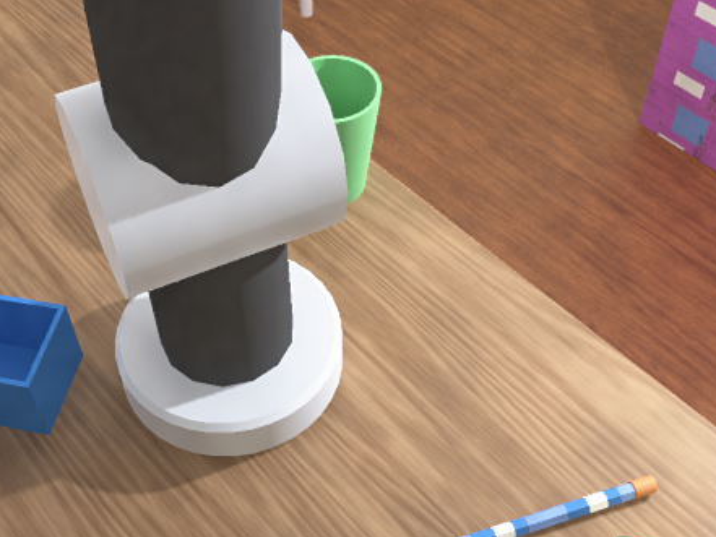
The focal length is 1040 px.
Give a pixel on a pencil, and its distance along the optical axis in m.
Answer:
(546,518), 0.580 m

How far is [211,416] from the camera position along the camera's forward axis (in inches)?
23.25

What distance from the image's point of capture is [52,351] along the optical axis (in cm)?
60.9

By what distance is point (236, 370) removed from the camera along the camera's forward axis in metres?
0.594

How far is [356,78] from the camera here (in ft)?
2.346

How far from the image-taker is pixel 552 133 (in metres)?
2.083

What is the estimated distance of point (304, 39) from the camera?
89.71 inches

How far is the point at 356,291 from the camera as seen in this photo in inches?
27.33

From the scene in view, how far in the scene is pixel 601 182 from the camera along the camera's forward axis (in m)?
1.998

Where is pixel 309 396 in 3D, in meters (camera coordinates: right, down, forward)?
(-0.029, 0.075, 0.603)
